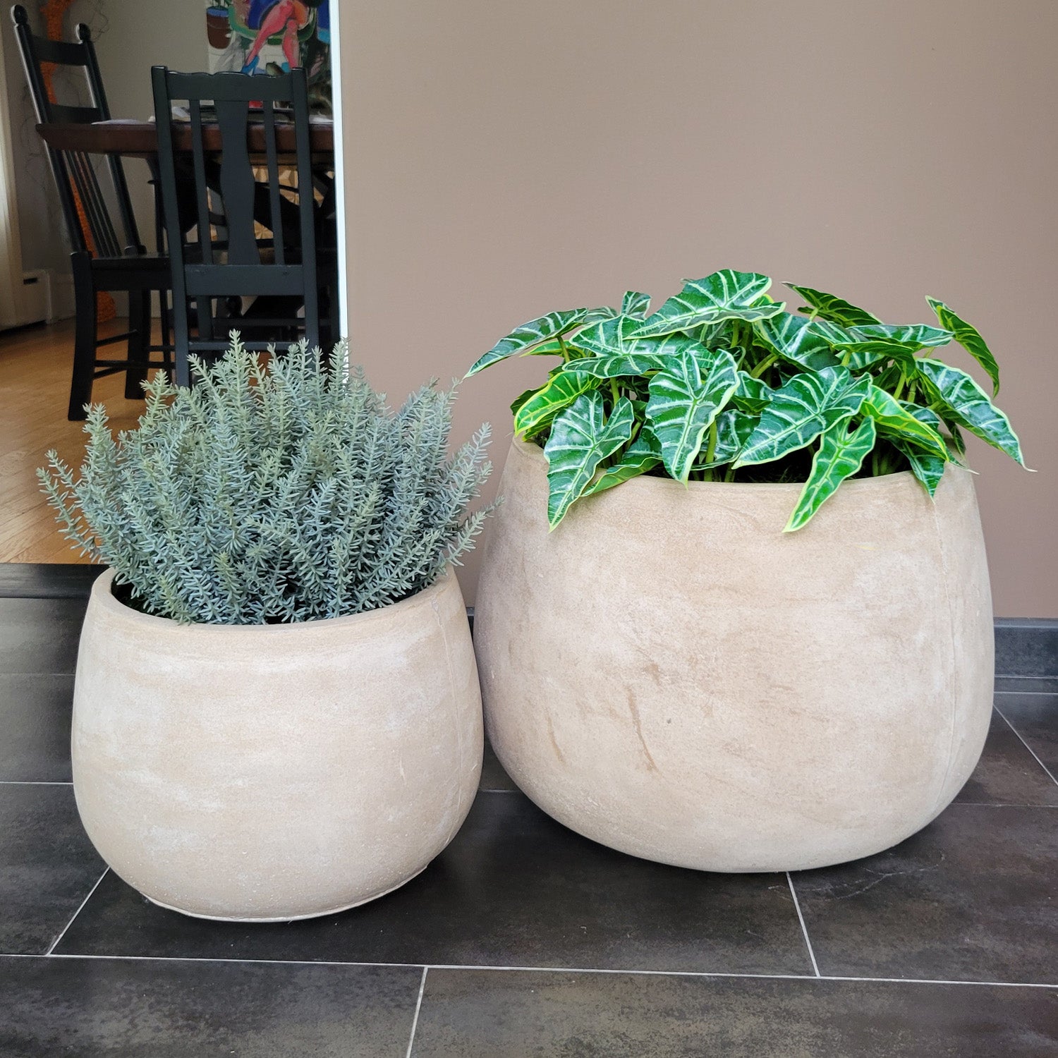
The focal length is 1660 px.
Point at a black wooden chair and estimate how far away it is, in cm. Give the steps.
Location: (240, 209)
Opposite edges: (224, 73), (253, 346)
Size in pixels = sqrt((253 - 224)^2 + (346 - 73)^2) = 275 px
Physical size ≈ 75.4 cm
Depth = focal length * physical size / size in pixels = 1660 * 75.4 / 275 = 455.1 cm
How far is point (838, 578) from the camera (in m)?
2.486
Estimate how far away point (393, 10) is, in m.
3.243
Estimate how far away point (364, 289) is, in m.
3.416
